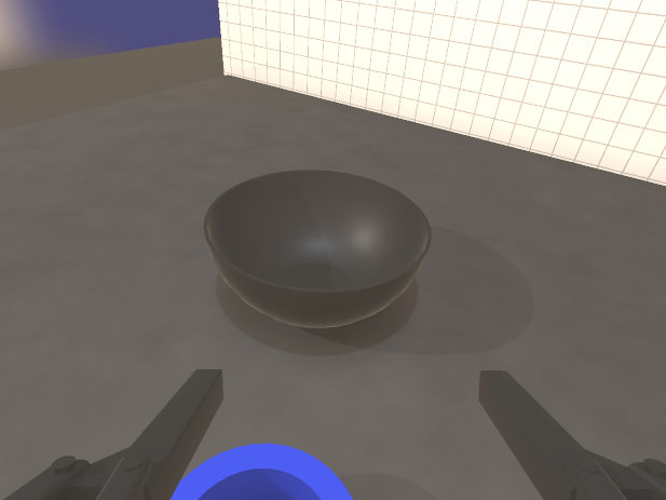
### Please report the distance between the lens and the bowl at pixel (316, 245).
Around 459 mm.

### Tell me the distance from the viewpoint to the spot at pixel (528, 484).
Around 276 mm.

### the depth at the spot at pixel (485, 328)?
Around 390 mm.

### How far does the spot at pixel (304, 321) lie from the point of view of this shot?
Around 323 mm.

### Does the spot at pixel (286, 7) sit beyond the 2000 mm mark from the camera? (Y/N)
N.

